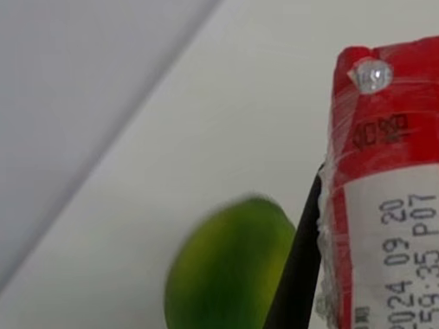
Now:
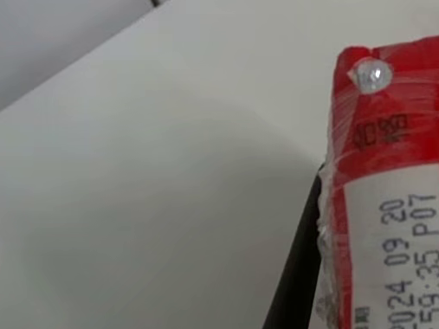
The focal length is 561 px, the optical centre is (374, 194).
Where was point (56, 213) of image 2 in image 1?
[269, 57]
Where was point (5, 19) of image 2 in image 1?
out of view
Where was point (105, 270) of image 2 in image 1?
[308, 72]
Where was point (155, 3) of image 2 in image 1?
out of view
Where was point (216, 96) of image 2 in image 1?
out of view
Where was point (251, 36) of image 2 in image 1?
out of view
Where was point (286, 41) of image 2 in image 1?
out of view
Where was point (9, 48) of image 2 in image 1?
out of view
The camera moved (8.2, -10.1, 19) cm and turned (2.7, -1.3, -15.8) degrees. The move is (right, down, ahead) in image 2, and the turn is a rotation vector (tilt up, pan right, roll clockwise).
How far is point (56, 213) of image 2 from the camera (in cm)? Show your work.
In image 1: (269, 57)
Lens distortion: small
With the camera's turn undone = (269, 57) rotated by (-2.7, 1.3, 15.8) degrees = (320, 64)
Parallax in x = 320 - 56 = 264 px
Pixels from centre = 320 - 374 = -54 px
Depth = (focal length * move right - pixels from centre * move ahead) / parallax = (561 * 8.2 - (-54) * 19) / 264 = (4600.2 - (-1026)) / 264 = 5626.2 / 264 = 21.3 cm
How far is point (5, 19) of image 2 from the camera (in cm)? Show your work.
In image 1: out of view, so can't triangulate
Depth: about 22.5 cm
